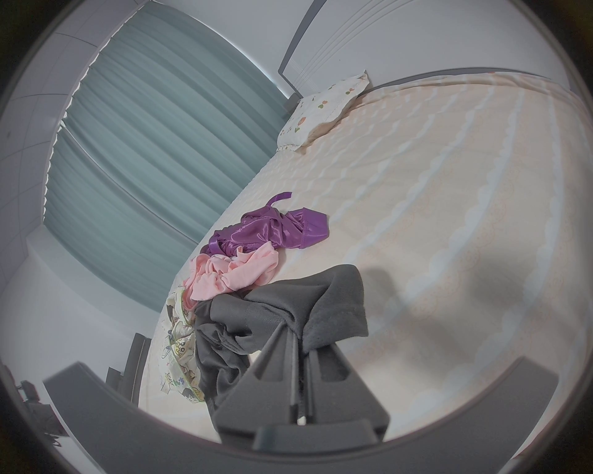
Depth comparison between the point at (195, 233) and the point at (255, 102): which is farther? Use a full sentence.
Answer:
Between the point at (195, 233) and the point at (255, 102), the one lying at greater depth is the point at (195, 233).
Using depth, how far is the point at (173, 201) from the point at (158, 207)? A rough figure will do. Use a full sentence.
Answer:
Measured in 3D, the distance from the point at (173, 201) to the point at (158, 207) is 0.18 meters.
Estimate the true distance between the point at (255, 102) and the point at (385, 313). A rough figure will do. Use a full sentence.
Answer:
The direct distance between the point at (255, 102) and the point at (385, 313) works out to 1.72 meters.
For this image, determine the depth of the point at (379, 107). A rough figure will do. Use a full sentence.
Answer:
The z-distance from the camera to the point at (379, 107) is 0.38 meters.
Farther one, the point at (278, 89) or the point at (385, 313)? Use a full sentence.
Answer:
For the point at (278, 89) versus the point at (385, 313), the deeper object is the point at (278, 89).
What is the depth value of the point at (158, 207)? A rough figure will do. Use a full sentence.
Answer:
The point at (158, 207) appears at a camera distance of 1.32 meters.
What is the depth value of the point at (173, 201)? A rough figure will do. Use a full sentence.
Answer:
The camera is separated from the point at (173, 201) by 1.35 meters.
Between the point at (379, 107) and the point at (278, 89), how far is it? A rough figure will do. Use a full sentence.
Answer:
The straight-line distance between the point at (278, 89) and the point at (379, 107) is 1.30 meters.
